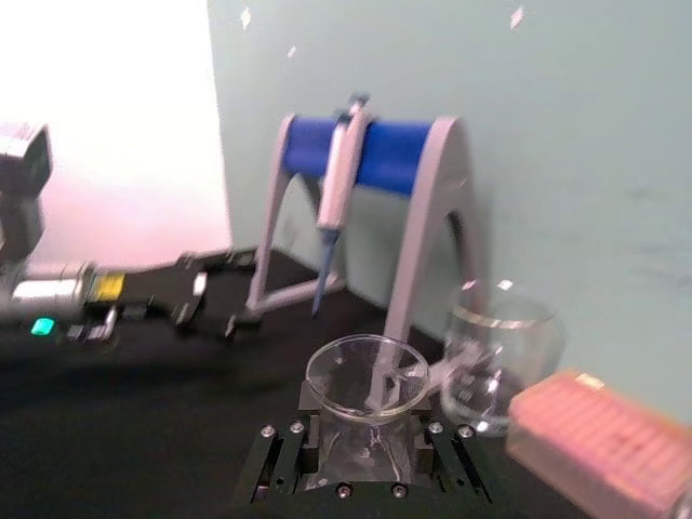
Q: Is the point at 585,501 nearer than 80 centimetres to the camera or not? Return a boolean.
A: true
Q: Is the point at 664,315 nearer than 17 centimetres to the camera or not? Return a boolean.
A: false
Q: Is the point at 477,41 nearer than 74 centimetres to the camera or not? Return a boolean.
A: true
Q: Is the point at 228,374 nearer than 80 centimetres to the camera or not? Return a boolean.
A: true
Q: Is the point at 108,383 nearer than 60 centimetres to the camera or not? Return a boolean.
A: true
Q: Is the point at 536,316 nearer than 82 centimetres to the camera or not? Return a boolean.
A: true
